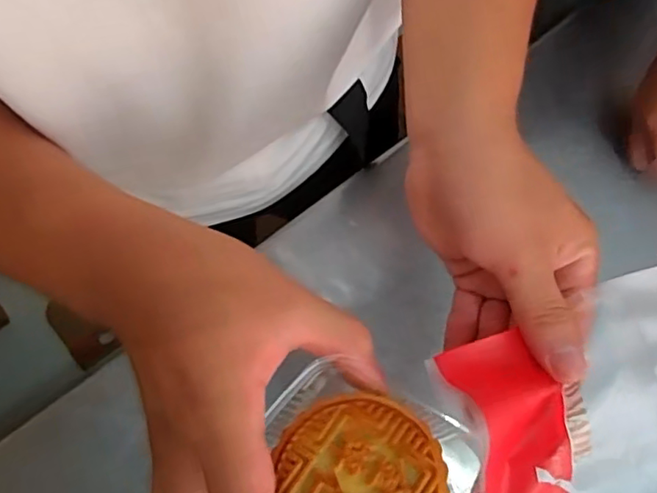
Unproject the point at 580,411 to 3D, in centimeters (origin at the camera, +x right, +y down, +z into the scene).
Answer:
(9.7, 6.3, 21.2)

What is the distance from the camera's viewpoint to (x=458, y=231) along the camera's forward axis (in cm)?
24.0

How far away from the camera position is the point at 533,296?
0.224 m

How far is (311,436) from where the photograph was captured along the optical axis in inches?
8.50

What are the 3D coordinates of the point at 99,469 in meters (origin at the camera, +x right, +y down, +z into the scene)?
(-0.171, 0.171, 0.458)

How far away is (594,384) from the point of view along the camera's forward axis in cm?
21.4

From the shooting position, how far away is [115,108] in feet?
0.923

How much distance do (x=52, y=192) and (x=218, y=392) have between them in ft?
0.367

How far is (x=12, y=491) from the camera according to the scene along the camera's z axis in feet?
1.535

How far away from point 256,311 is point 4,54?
0.426 ft

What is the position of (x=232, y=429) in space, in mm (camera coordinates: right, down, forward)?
(-29, 59, 188)

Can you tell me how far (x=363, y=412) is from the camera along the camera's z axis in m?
0.218

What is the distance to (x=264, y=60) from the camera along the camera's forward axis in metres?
0.294

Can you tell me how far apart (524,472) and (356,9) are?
23.6 cm

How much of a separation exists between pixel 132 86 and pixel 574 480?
0.824ft

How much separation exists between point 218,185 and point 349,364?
20.5cm

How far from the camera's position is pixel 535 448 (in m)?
0.213
